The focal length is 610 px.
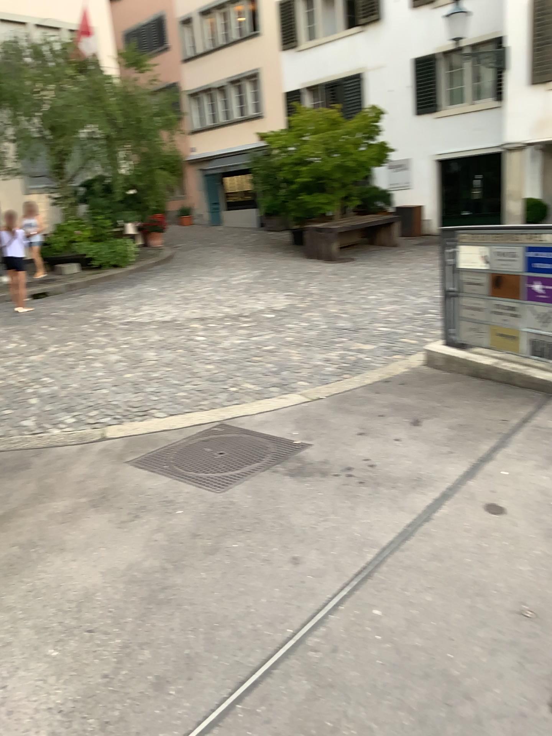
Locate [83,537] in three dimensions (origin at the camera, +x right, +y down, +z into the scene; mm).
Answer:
(-899, 797, 2838)

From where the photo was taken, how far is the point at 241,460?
3.67 metres

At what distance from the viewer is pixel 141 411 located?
4.77 meters

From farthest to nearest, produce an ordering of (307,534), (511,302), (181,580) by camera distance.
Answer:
(511,302)
(307,534)
(181,580)

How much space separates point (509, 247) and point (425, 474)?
2131 millimetres

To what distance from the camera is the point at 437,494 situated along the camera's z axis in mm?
2961

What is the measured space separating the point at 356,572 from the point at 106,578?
1011 mm

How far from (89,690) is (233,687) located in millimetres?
450

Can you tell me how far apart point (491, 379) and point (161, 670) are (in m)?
3.54

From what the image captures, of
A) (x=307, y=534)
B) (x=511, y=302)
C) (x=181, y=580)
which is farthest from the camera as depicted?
(x=511, y=302)

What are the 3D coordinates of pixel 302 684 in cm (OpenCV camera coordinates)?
(7, 96, 185)

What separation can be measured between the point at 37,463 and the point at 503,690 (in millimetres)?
3004

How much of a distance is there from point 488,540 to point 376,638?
0.76 m

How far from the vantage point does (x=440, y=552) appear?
2471 mm

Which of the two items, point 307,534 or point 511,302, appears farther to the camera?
point 511,302

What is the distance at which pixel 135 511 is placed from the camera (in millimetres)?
3061

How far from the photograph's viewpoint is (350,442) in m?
3.78

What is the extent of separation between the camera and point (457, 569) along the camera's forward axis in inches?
92.5

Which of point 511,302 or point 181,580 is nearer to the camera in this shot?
point 181,580

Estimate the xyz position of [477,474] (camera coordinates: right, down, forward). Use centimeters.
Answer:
(102, 56, 313)

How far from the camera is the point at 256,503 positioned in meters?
3.06

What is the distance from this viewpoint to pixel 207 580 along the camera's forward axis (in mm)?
2410
